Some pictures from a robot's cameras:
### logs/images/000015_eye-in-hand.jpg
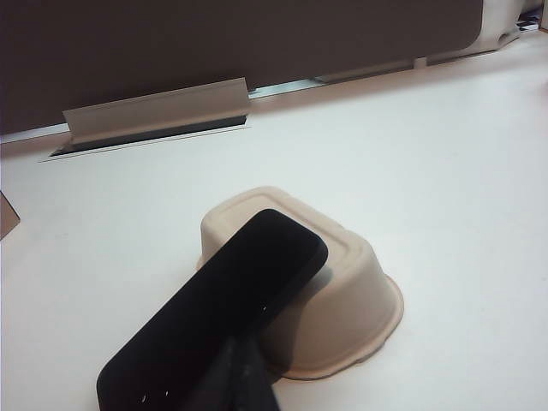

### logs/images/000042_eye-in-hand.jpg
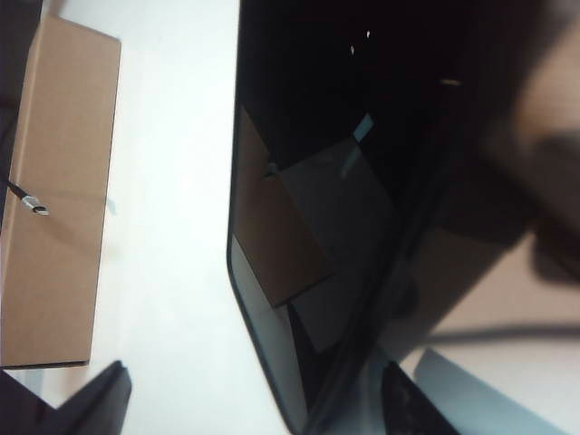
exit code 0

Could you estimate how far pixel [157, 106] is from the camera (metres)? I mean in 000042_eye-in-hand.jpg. About 0.304 m from the camera.
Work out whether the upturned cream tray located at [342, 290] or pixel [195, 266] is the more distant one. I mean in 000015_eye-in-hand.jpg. Pixel [195, 266] sits farther back.
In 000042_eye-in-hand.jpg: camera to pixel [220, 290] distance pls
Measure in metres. Roughly 0.204 m.
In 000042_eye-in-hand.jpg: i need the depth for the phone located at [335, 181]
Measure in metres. That's 0.153 m.
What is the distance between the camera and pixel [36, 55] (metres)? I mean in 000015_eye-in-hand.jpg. 0.737 m, roughly.
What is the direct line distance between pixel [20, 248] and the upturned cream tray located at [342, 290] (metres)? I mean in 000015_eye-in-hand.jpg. About 0.403 m.
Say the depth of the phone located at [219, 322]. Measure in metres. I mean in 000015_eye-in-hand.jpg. The camera is 0.225 m from the phone located at [219, 322].
